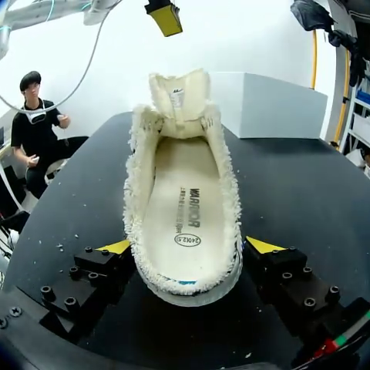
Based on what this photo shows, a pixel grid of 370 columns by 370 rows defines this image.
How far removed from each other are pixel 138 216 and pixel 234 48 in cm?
148.2

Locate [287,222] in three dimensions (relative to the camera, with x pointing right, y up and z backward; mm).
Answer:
(109, -41, -145)

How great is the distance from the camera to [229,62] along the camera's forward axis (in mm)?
1030

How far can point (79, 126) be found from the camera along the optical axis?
1.232 metres

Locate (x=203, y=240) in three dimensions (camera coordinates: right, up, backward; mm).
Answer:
(11, -34, -96)

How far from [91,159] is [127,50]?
4.077 feet

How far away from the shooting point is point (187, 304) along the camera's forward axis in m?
0.076

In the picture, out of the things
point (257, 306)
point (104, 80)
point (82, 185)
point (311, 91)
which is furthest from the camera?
point (104, 80)

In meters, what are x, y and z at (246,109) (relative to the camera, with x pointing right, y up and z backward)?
(0.123, 0.151, -0.284)

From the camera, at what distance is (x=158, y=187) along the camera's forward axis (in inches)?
5.01

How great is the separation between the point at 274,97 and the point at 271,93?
0.47 inches

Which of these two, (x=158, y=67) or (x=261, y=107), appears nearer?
(x=261, y=107)

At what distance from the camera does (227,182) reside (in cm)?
10.3

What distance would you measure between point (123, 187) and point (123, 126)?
0.317 metres

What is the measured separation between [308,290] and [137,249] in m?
0.089

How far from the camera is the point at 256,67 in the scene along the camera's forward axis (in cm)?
102.6

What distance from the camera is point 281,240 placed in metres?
0.129

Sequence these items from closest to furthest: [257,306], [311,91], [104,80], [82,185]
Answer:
[257,306] → [82,185] → [311,91] → [104,80]

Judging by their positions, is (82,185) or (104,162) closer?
(82,185)

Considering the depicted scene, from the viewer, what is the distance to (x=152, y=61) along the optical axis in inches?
39.78

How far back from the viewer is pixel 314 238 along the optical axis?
12.3 cm

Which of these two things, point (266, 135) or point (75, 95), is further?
point (75, 95)

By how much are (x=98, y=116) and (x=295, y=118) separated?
145.3cm
